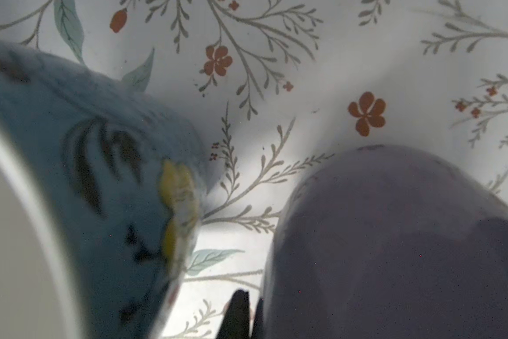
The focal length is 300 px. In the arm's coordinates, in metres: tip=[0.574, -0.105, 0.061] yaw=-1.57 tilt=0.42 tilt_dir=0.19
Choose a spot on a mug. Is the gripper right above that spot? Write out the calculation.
Mug: at (29, 175)
Spot straight below the gripper: (267, 244)
Gap right in the image ≈ -0.022 m
Gap up in the image ≈ 0.049 m
Image right, in the arm's axes = (cos(yaw), sin(yaw)) = (cos(-1.57), sin(-1.57)) = (0.001, -1.000)
Image up, in the arm's axes = (-sin(yaw), cos(yaw)) = (1.000, 0.001)
Move = gap right · image right + gap up · image up = -0.022 · (0.001, -1.000) + 0.049 · (1.000, 0.001) = (0.049, 0.022) m
New position = tip + move = (0.574, -0.105) + (0.049, 0.022) = (0.623, -0.083) m
Length of the move = √(0.049² + 0.022²) = 0.054 m
Lined up (within 0.02 m)? 0.054 ≥ 0.02, so no
